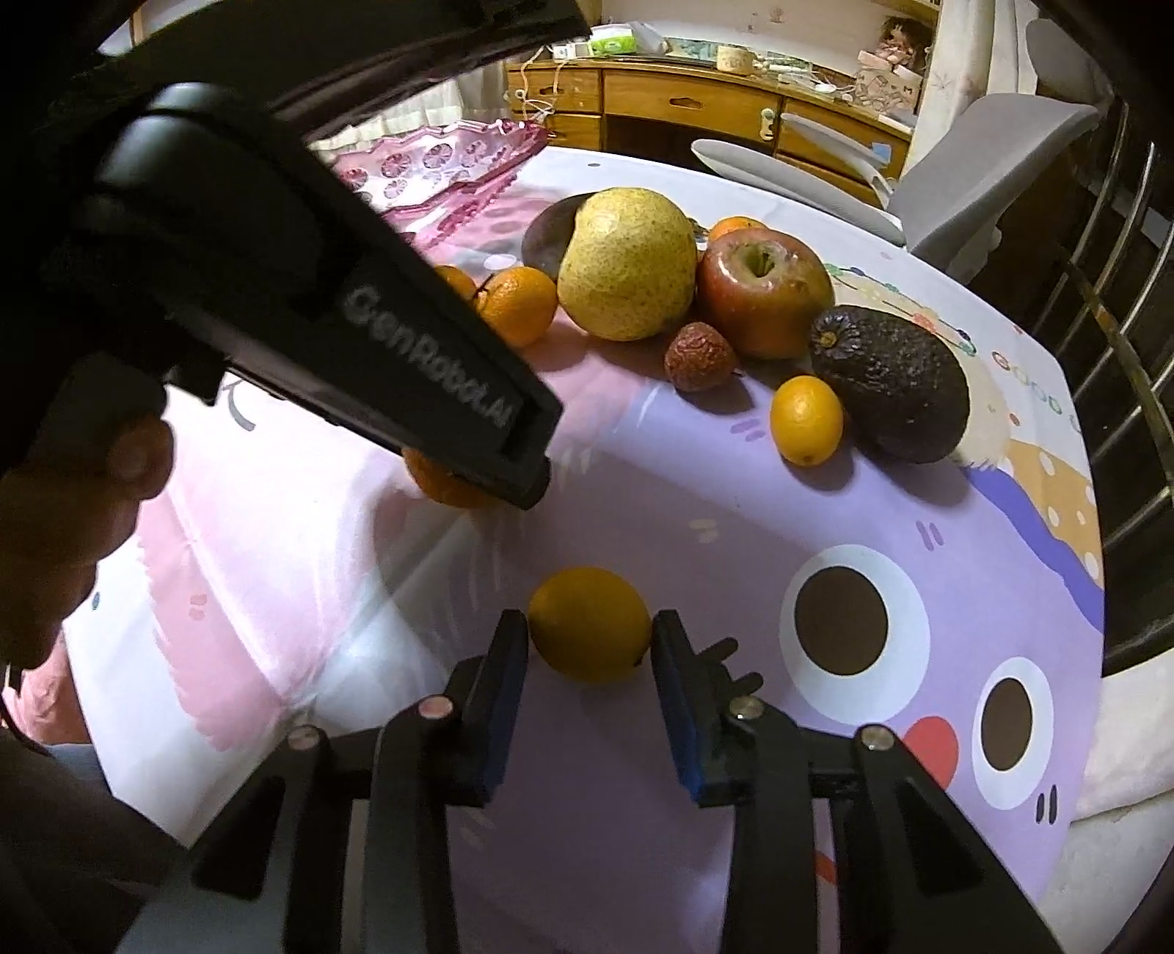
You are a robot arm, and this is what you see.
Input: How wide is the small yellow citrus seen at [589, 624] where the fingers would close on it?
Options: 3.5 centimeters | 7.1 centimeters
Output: 3.5 centimeters
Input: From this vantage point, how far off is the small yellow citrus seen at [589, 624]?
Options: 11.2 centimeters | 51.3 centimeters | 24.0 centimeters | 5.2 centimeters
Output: 11.2 centimeters
